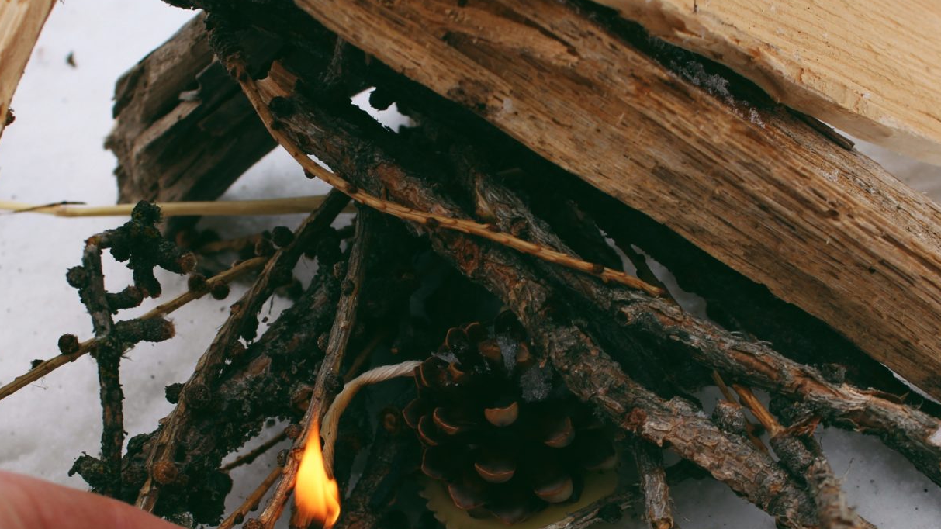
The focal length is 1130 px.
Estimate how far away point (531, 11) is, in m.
0.205
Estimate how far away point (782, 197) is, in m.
0.222
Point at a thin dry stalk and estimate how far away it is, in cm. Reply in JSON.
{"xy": [22, 382], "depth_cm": 22.4}
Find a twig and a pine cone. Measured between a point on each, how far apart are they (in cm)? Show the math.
Twig: at (844, 361), depth ≈ 25.1 cm
Pine cone: at (503, 425), depth ≈ 24.1 cm
Gap across the image ≈ 7.7 cm
Depth gap = 25.1 − 24.1 = 1.0 cm
Total distance = √(gap across the image² + depth gap²) = √(7.7² + 1.0²) = 7.8 cm
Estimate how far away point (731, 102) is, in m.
0.217
